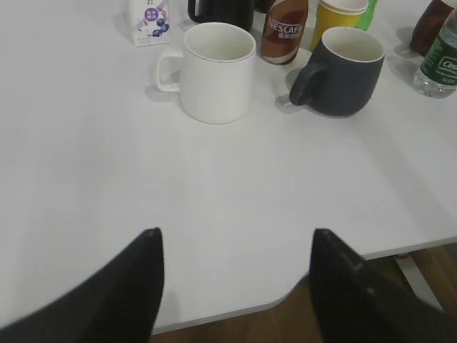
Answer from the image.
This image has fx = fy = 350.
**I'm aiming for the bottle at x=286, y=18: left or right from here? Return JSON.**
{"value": "right"}

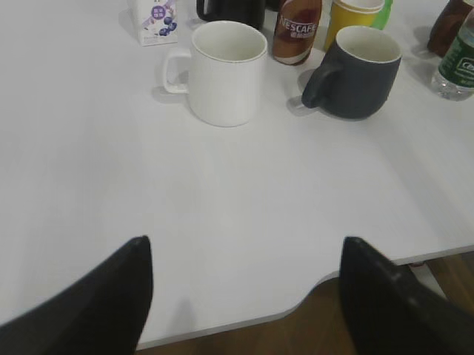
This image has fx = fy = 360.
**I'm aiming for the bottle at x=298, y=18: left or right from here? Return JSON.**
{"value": "right"}

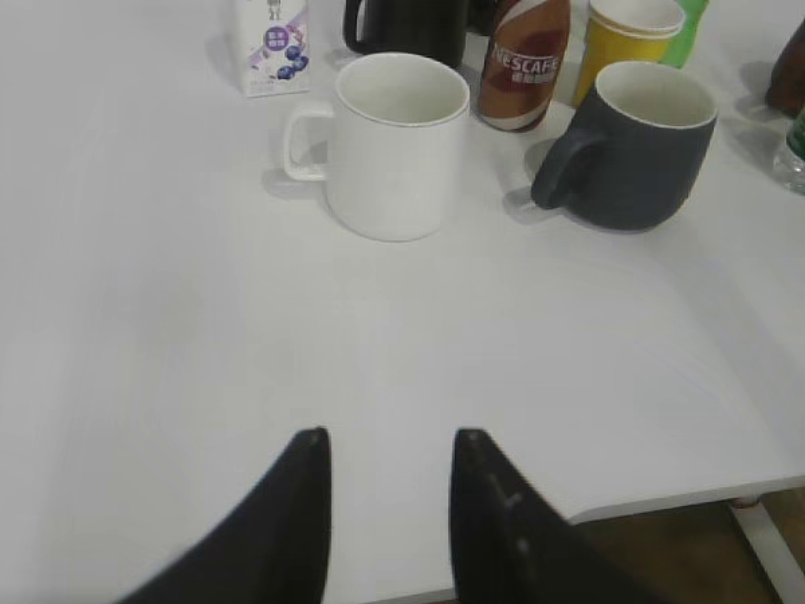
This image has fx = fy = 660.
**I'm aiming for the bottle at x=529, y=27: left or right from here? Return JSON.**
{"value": "right"}

